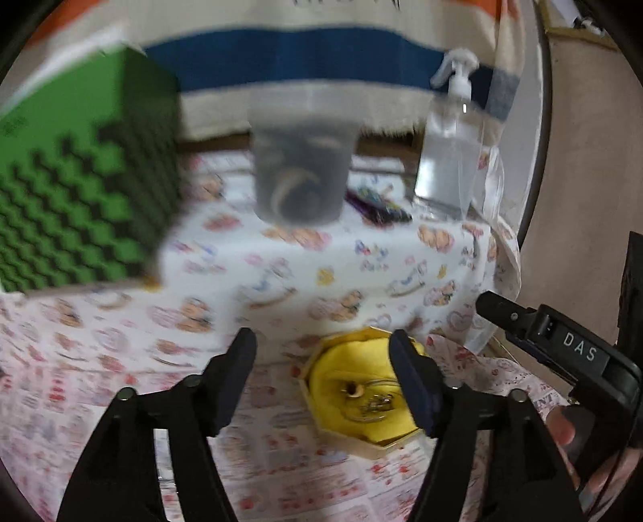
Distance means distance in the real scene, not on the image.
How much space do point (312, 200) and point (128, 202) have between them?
0.127 meters

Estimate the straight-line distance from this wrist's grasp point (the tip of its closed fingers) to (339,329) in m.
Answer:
0.106

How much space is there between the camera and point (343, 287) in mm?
204

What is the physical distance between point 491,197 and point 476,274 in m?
0.097

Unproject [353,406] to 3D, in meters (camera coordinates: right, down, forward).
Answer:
(0.029, 0.118, 0.185)

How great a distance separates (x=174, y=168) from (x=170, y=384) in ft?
0.664

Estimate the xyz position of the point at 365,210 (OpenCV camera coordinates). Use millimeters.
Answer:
(42, -54, 224)

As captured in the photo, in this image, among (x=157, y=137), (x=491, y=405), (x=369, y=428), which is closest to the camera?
(x=491, y=405)

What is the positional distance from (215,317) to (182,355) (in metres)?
0.062

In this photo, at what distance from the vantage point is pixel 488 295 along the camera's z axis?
0.143 metres

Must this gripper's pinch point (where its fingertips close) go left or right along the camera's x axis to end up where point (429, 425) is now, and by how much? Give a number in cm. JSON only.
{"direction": "right", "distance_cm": 3.7}

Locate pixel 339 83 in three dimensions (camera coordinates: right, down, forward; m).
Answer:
(0.019, -0.177, 0.188)

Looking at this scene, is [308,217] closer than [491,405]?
No

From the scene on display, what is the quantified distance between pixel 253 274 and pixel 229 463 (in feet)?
0.521

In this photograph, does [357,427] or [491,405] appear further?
[357,427]

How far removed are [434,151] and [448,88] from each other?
9.5 centimetres

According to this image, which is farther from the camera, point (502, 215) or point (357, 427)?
point (502, 215)

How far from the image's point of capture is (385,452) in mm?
148

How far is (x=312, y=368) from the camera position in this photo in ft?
0.658

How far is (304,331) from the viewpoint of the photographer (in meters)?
0.217

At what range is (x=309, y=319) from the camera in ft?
0.695

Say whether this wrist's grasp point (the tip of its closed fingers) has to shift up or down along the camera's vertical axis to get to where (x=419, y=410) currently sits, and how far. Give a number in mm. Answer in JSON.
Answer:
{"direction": "down", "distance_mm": 17}

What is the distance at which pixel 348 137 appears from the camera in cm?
16.2

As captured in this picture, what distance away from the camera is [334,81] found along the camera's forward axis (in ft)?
0.614

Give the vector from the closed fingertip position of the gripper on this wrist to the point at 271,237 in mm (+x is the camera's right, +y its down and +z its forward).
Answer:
(-34, -57, 40)

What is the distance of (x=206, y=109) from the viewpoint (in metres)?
0.175

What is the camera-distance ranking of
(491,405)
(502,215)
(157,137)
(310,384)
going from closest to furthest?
1. (491,405)
2. (157,137)
3. (310,384)
4. (502,215)
